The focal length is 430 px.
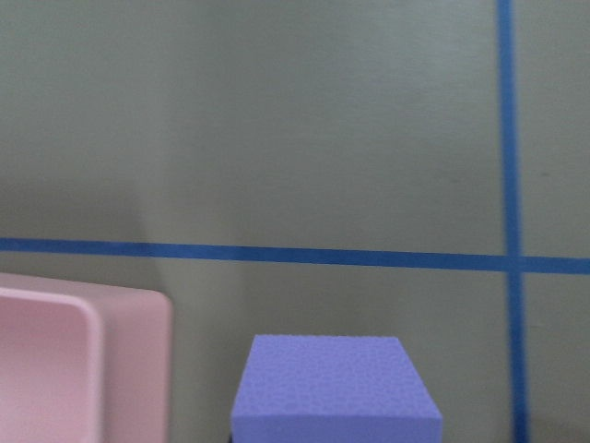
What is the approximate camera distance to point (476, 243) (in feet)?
0.960

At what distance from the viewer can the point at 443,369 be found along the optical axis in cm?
29.2

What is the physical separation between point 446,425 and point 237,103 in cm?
27.5

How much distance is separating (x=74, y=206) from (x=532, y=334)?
1.163 feet

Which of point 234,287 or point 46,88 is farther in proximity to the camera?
point 46,88

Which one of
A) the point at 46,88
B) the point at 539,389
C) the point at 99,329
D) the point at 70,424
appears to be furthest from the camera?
the point at 46,88

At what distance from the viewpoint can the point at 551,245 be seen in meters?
0.285

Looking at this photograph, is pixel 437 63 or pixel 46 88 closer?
pixel 437 63

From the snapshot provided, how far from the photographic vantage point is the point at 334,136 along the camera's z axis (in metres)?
0.312

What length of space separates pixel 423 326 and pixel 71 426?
0.919 ft

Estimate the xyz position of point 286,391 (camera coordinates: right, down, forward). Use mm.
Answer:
(-3, 52, 130)

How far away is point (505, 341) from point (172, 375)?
24.0 centimetres

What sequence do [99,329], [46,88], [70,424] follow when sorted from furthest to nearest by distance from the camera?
1. [46,88]
2. [70,424]
3. [99,329]

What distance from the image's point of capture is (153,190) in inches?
13.15

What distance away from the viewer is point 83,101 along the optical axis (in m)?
0.348

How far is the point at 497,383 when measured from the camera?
0.286m

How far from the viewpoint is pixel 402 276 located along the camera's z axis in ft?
0.983

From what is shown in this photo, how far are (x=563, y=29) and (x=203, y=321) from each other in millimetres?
329

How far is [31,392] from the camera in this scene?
0.337 meters

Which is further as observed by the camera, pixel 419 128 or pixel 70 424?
pixel 70 424

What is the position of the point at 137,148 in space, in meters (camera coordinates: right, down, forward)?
(-0.125, -0.057, 0.338)

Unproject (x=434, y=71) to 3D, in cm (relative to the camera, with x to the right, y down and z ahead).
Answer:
(9.9, -10.5, 30.2)

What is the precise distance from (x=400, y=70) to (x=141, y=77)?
202mm
